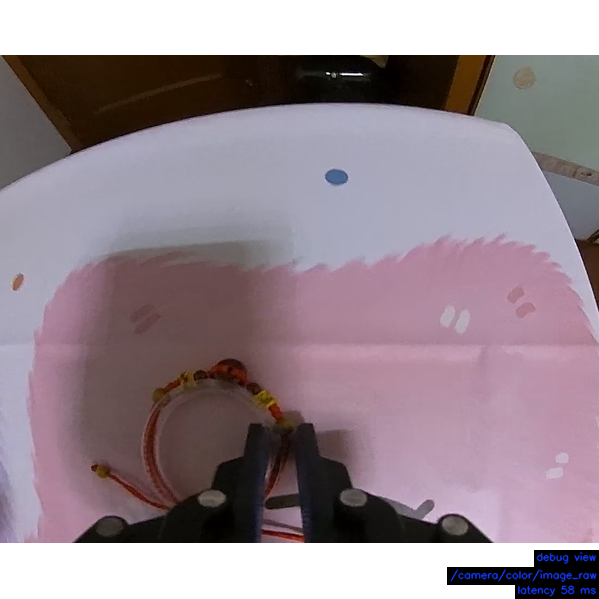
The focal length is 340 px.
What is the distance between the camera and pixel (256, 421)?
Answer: Around 126 mm
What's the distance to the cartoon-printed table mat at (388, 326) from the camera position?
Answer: Around 141 mm
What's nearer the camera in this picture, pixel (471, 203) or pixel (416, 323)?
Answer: Pixel (416, 323)
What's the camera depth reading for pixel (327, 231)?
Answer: Around 161 mm
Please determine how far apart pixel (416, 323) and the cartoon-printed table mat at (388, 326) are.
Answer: Around 14 mm
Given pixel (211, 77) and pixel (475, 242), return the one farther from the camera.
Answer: Pixel (211, 77)
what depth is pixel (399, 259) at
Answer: Around 154 mm
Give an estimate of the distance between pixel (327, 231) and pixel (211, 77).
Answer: Around 1194 mm
